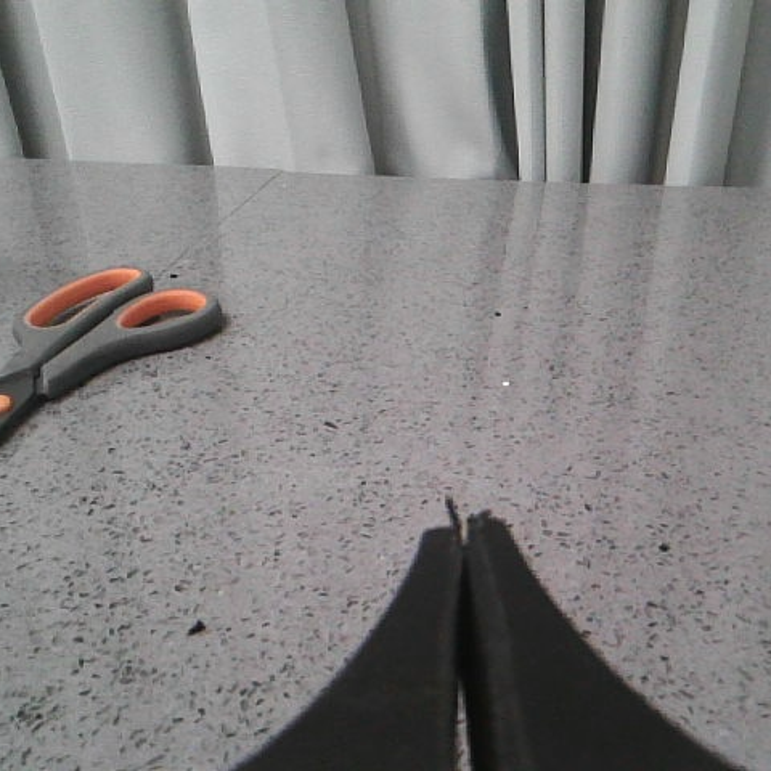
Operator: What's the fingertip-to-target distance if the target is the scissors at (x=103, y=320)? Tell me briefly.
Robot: Around 28.9cm to the scissors at (x=103, y=320).
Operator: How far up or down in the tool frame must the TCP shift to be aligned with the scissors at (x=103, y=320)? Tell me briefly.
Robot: It's 3.2cm down in the gripper's frame.
